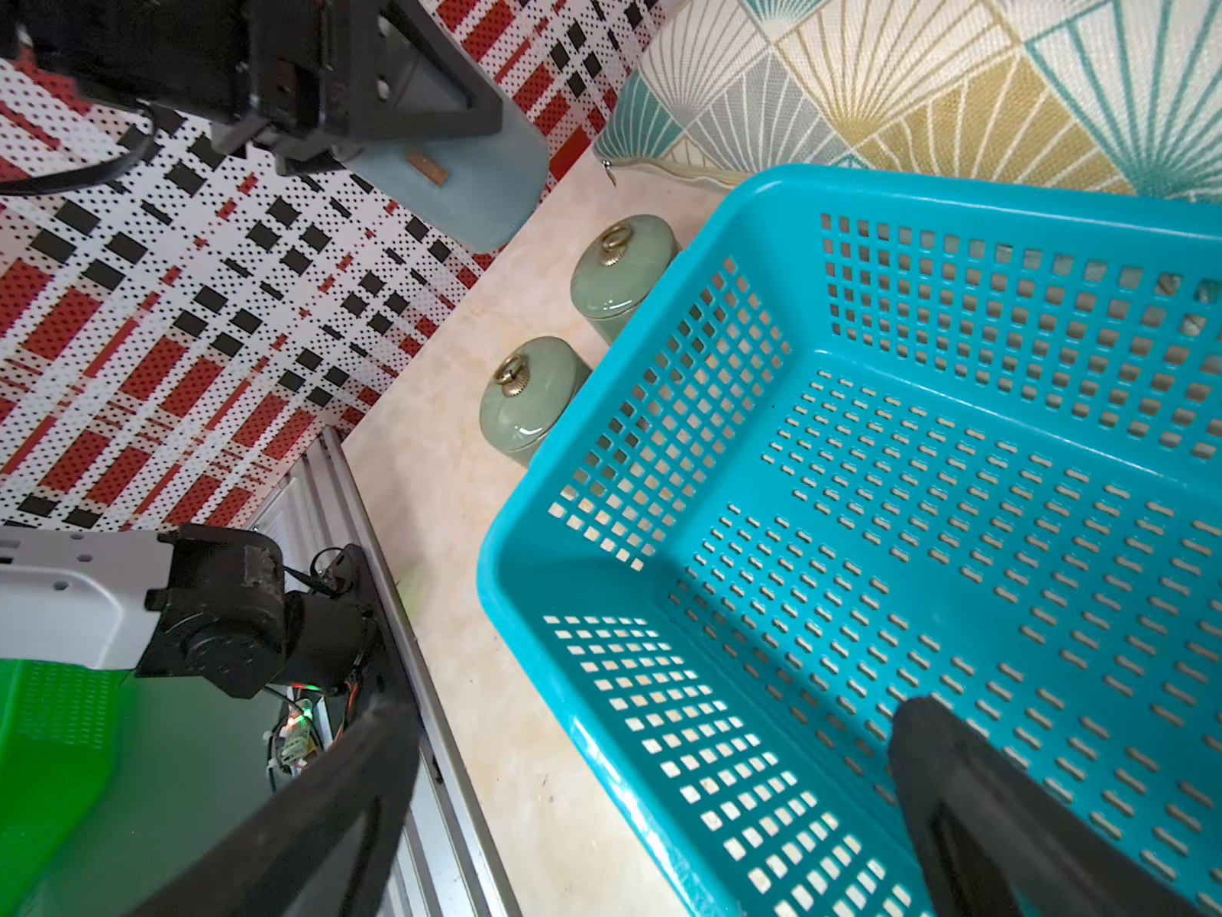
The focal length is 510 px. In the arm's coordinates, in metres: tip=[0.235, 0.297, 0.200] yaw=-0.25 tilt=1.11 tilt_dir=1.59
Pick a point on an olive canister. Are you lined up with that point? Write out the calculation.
Olive canister: pixel (625, 259)
Spot straight below the gripper: (834, 786)
Error right in the image ~ -0.066 m
Error up in the image ~ 0.269 m
Image right, in the arm's axes = (cos(yaw), sin(yaw)) = (cos(-0.25), sin(-0.25)) = (0.969, -0.247)
Image up, in the arm's axes = (-sin(yaw), cos(yaw)) = (0.247, 0.969)
Move = error right * image right + error up * image up = -0.066 * (0.969, -0.247) + 0.269 * (0.247, 0.969) = (0.002, 0.277) m
Goal = tip + move = (0.235, 0.297) + (0.002, 0.277) = (0.237, 0.574) m
Distance to move = sqrt(0.002**2 + 0.277**2) = 0.277 m
Lined up (within 0.02 m)? 0.277 >= 0.02, so no
